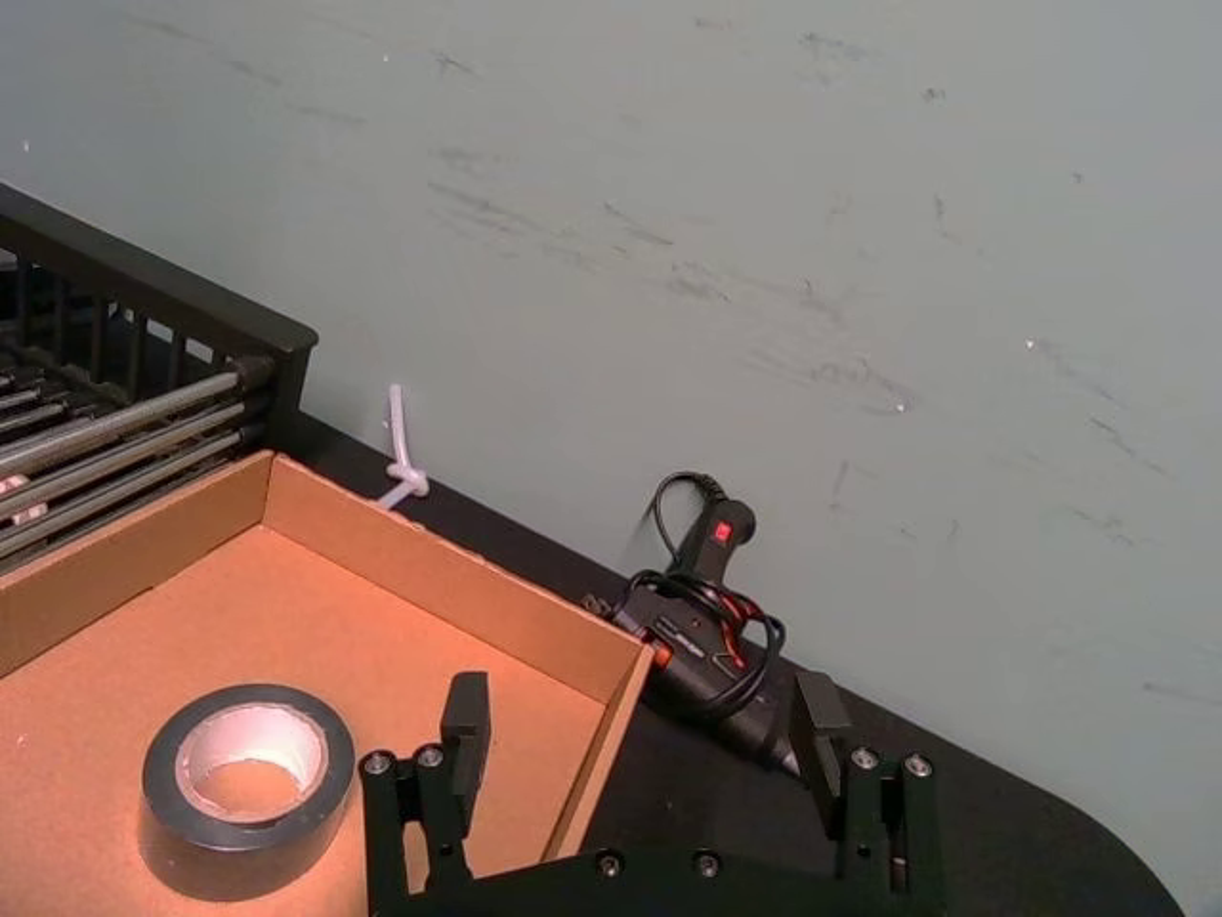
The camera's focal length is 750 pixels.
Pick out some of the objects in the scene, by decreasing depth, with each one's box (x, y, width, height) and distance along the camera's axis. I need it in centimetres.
white zip tie: [378, 384, 52, 124], 42.3 cm
black metal rack: [0, 183, 317, 386], 36.7 cm
cardboard box: [0, 453, 649, 464], 33.7 cm
gray duct tape roll: [139, 684, 216, 218], 24.8 cm

